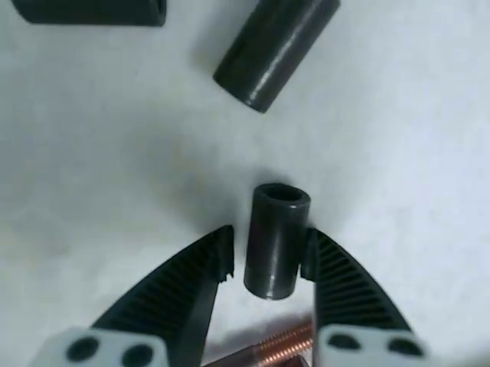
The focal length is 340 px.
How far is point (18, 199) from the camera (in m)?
0.114
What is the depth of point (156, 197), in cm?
11.6
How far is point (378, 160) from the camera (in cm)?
11.9
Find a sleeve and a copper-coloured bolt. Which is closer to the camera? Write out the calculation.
Sleeve: at (278, 241), depth ≈ 11.0 cm
Copper-coloured bolt: at (263, 350), depth ≈ 13.8 cm
Depths: 11.0 < 13.8
Closer: sleeve
